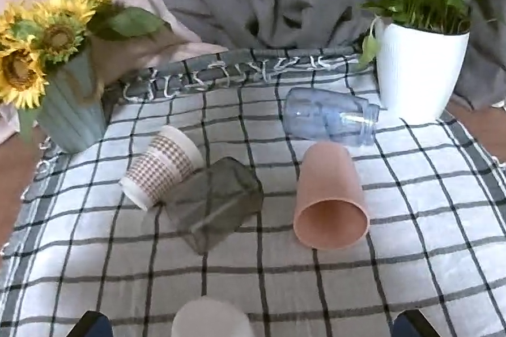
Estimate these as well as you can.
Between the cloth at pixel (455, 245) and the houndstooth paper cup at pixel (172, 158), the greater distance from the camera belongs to the houndstooth paper cup.
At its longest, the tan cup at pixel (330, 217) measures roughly 11.8 cm.
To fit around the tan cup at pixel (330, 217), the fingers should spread 6.6 cm.
